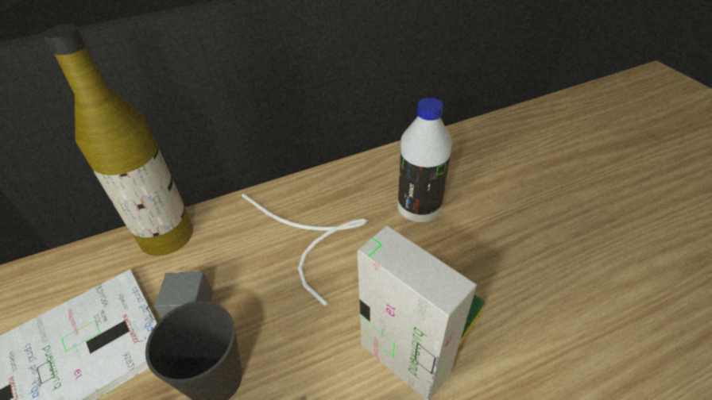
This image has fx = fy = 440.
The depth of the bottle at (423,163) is 559 mm.
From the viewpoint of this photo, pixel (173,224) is 586 mm away.
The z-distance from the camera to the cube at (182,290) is 512 mm.
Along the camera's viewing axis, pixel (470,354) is 496 mm out.
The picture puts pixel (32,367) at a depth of 485 mm.
